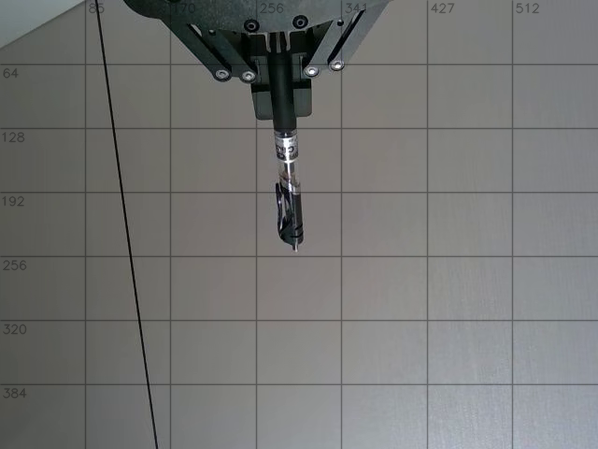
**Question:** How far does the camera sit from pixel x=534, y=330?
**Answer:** 11.7 inches

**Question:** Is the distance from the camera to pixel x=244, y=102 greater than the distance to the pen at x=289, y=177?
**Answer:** yes

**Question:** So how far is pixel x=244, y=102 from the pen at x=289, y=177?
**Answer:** 10.1 inches

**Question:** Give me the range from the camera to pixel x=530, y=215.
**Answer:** 11.5 inches

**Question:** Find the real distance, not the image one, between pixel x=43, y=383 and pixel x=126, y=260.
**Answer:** 11.6 inches

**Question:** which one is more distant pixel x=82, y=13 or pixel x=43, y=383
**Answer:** pixel x=43, y=383

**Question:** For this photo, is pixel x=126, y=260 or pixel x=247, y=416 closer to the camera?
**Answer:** pixel x=247, y=416

